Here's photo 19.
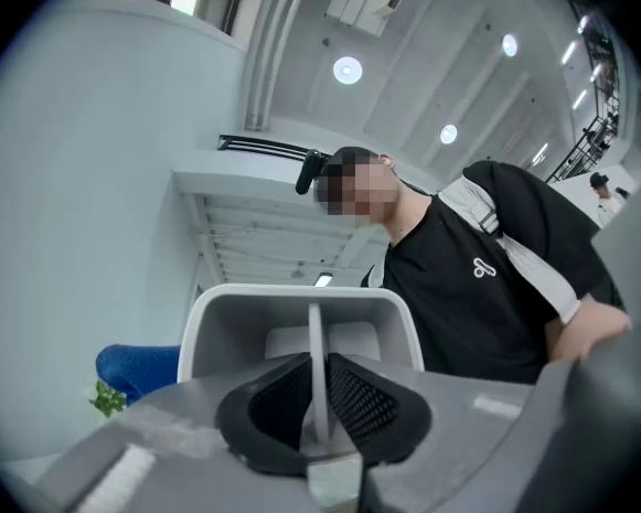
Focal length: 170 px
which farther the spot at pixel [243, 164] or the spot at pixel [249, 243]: The spot at pixel [249, 243]
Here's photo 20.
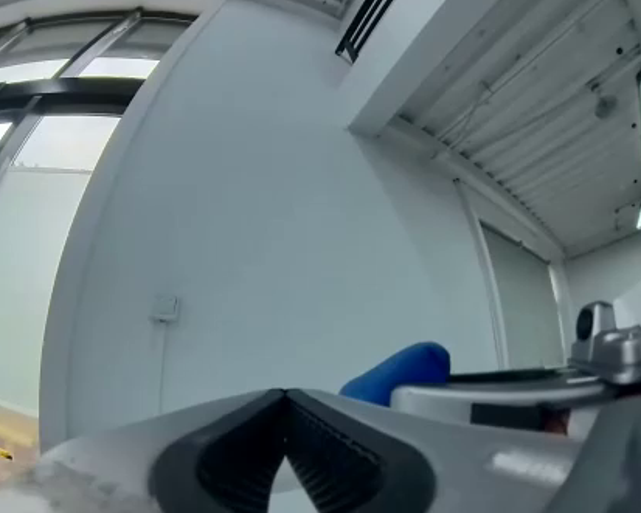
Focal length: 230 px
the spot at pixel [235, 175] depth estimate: 3 ft
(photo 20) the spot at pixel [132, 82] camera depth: 3 ft
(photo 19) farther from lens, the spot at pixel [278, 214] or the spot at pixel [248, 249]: The spot at pixel [248, 249]
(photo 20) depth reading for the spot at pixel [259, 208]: 3 ft
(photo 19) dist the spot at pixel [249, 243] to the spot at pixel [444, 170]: 17 ft
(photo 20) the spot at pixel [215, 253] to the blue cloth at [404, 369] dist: 2 ft
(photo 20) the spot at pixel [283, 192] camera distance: 3 ft
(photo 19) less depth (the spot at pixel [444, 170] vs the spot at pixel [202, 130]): The spot at pixel [202, 130]
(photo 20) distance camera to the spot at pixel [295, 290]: 3 ft
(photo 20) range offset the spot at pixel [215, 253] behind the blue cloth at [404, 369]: 2 ft
